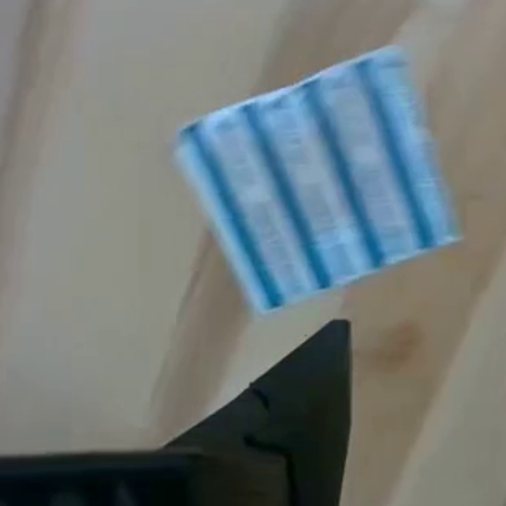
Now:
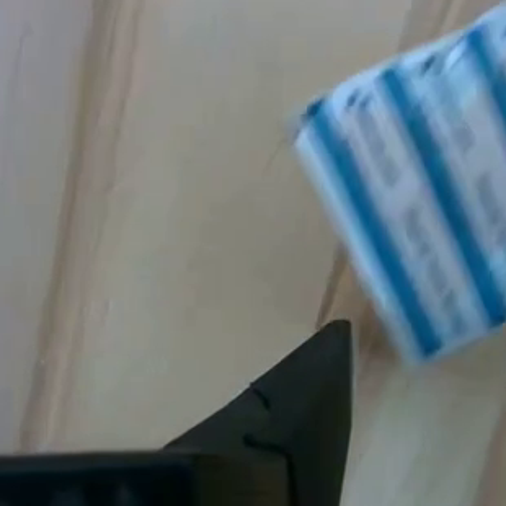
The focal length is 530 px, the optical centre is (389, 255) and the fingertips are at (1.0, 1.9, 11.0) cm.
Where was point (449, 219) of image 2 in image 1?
[290, 212]
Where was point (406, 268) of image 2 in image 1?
[259, 245]
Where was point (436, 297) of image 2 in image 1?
[280, 267]
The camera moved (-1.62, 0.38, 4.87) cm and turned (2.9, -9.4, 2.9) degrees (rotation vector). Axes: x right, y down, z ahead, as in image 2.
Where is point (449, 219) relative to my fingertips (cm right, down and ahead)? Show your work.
Same point in image 1: (290, 212)
Lens distortion: small
Without the rotation = (290, 212) rotated by (-2.9, 9.4, -2.9) degrees = (377, 242)
Shift in x = 377 - 449 = -72 px
Pixels from centre = 377 - 389 = -12 px
Depth = (focal length · move right - pixels from centre · move ahead) / shift = (530 · (-1.62) - (-12) · 4.87) / (-72) = (-858.6 - (-58.44)) / (-72) = -800.16 / (-72) = 11.1 cm
Right of the camera = (x - centre x) · depth / focal length = (449 - 389) · 11.1 / 530 = 1.3 cm
Down from the camera = (y - centre y) · depth / focal length = (219 - 255) · 11.1 / 530 = -0.8 cm
Offset = (right, down, depth) - fingertips = (1.3, -0.8, 11.1) - (1.0, 1.9, 11.0) = (0.3, -2.7, 0.1) cm
Would the fingertips close on that exact spot? no
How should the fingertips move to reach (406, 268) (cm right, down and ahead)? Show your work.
Same point in image 1: (259, 245)
Lens distortion: small
Without the rotation = (259, 245) rotated by (-2.9, 9.4, -2.9) degrees = (349, 276)
Shift in x = 349 - 406 = -57 px
Pixels from centre = 349 - 389 = -40 px
Depth = (focal length · move right - pixels from centre · move ahead) / shift = (530 · (-1.62) - (-40) · 4.87) / (-57) = (-858.6 - (-194.8)) / (-57) = -663.8 / (-57) = 11.6 cm
Right of the camera = (x - centre x) · depth / focal length = (406 - 389) · 11.6 / 530 = 0.4 cm
Down from the camera = (y - centre y) · depth / focal length = (268 - 255) · 11.6 / 530 = 0.3 cm
Offset = (right, down, depth) - fingertips = (0.4, 0.3, 11.6) - (1.0, 1.9, 11.0) = (-0.6, -1.6, 0.6) cm
Would the fingertips close on that exact spot? maybe
